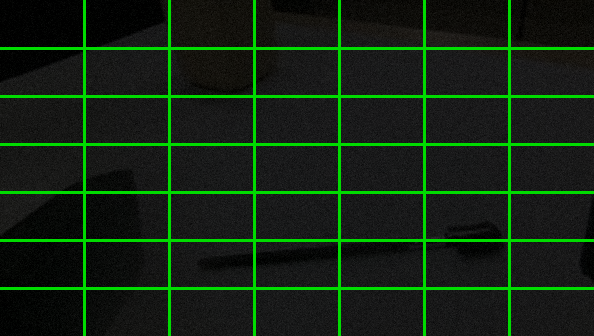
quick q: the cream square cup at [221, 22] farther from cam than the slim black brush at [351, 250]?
Yes.
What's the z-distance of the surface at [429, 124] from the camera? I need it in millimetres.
Approx. 346mm.
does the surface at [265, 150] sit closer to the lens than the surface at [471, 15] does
Yes.
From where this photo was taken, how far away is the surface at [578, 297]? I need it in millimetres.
Approx. 202mm.
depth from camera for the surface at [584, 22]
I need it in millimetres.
Approx. 1281mm.
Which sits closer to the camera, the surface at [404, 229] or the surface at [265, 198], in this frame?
The surface at [404, 229].
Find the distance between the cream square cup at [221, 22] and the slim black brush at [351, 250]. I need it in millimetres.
Approx. 250mm.
